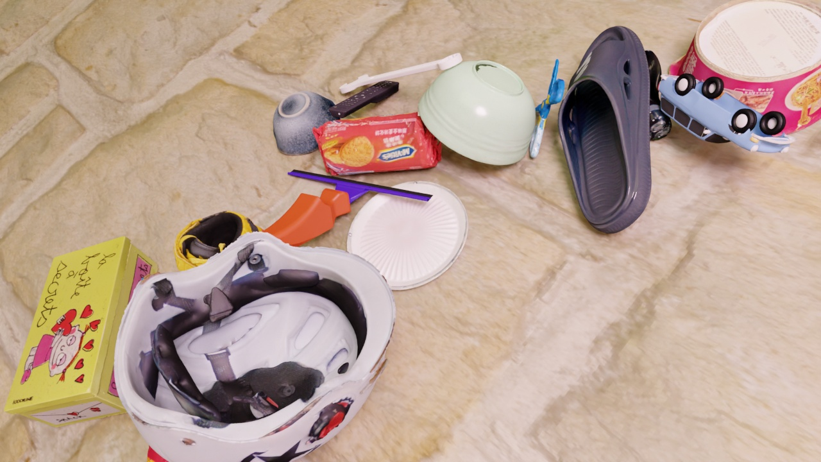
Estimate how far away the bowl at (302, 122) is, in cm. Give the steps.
Edges: (302, 91), (302, 155)
Physical size parallel to the image plane ≈ 9.4 cm
Size in pixels = 155 − 91 = 64 px
Focal length ≈ 590 px
Depth = focal length × physical size ÷ size in pixels = 590 × 9.4 ÷ 64 = 86.7 cm
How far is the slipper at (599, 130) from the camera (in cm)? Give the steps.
Edges: (607, 29), (607, 233)
Physical size parallel to the image plane ≈ 23.4 cm
Size in pixels = 233 − 29 = 204 px
Depth = focal length × physical size ÷ size in pixels = 590 × 23.4 ÷ 204 = 67.7 cm
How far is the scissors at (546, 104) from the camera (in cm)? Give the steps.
Edges: (556, 59), (533, 158)
Physical size parallel to the image plane ≈ 12.6 cm
Size in pixels = √((556 − 533)² + (158 − 59)²) = 102 px
Depth = focal length × physical size ÷ size in pixels = 590 × 12.6 ÷ 102 = 72.9 cm
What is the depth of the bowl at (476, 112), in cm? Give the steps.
Edges: (418, 112), (535, 112)
Physical size parallel to the image plane ≈ 14.3 cm
Size in pixels = 535 − 418 = 117 px
Depth = focal length × physical size ÷ size in pixels = 590 × 14.3 ÷ 117 = 72.1 cm
